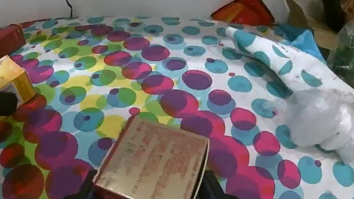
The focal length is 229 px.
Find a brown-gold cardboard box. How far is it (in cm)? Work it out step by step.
Pixel: (154, 167)
Edge pixels: (103, 161), (196, 192)
Size in the image = √((196 - 103)² + (192 - 161)²) = 98 px
Physical size ≈ 4.2 cm
Distance = focal length × physical size / size in the image = 229 × 4.2 / 98 = 9.8 cm
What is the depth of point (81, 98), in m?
0.193
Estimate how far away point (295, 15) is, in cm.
26.1
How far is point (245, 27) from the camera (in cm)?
28.9
